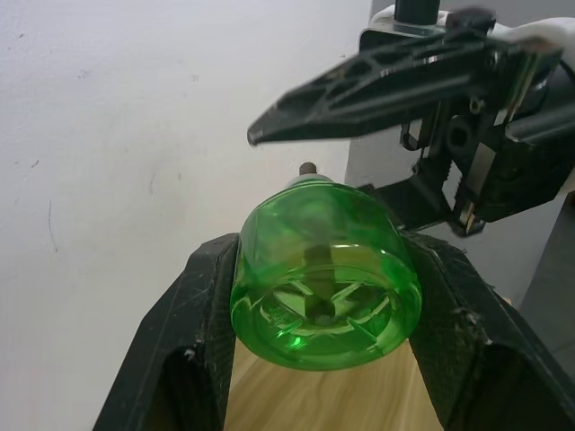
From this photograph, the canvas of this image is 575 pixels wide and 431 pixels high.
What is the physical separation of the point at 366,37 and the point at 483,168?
5.8 cm

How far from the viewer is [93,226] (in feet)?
0.94

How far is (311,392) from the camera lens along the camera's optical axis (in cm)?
31.9

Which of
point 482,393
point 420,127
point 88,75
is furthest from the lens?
point 88,75

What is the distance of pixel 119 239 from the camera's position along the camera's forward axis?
0.31 meters

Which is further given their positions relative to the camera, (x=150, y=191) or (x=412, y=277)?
(x=150, y=191)

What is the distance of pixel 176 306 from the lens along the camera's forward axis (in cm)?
6.6

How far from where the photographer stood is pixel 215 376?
0.212ft

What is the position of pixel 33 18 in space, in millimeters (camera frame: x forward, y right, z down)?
(220, -156, -119)

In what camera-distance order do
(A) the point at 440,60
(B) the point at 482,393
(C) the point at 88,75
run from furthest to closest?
1. (C) the point at 88,75
2. (A) the point at 440,60
3. (B) the point at 482,393

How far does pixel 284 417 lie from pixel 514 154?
0.28 m

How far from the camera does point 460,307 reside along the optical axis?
2.48 inches

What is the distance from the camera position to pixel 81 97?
25.8 centimetres

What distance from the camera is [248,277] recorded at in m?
0.07

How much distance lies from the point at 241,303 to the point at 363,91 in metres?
0.06

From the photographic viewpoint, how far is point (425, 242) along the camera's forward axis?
8.1cm

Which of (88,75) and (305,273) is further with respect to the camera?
(88,75)

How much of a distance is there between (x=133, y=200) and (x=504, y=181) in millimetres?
294

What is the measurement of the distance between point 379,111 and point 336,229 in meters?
0.03

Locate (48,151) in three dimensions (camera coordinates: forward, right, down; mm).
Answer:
(242, -162, -41)

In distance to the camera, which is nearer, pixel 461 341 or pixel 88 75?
pixel 461 341

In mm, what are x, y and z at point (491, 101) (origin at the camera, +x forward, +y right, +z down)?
(102, 59, -32)

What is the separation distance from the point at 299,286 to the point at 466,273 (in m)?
0.03
